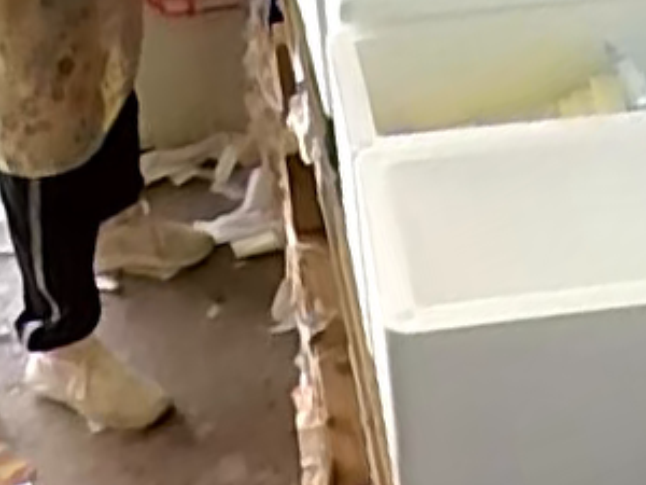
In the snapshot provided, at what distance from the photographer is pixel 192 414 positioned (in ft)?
6.29

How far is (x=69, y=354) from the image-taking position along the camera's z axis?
1.94 meters

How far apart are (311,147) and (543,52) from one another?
0.27m

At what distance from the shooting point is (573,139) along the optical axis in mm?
696

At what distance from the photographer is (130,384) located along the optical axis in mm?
1878

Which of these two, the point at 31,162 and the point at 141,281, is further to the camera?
the point at 141,281

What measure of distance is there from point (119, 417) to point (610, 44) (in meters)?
1.23

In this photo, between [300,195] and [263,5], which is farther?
[263,5]

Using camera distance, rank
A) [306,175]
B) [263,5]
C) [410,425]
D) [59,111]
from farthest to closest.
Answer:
[59,111] > [263,5] > [306,175] > [410,425]

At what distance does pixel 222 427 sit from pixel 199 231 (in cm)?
47.7

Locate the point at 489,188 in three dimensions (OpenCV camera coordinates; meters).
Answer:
(0.090, -0.029, 0.711)

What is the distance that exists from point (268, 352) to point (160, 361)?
16.2cm

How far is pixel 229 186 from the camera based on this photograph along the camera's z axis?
7.841 feet

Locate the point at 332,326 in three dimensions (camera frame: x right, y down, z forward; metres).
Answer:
(0.008, 0.064, 1.011)

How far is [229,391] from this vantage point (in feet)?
6.41

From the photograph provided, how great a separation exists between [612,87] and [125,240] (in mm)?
1535

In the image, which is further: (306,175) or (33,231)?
(33,231)

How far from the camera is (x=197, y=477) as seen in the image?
183.5 cm

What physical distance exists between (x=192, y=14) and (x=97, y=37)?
26.20 inches

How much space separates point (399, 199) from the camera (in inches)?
27.78

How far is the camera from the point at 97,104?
1843 mm

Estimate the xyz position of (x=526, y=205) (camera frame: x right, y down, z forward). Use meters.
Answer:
(0.112, -0.020, 0.720)

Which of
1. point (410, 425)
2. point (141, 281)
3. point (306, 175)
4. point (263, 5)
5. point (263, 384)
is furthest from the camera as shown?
point (141, 281)
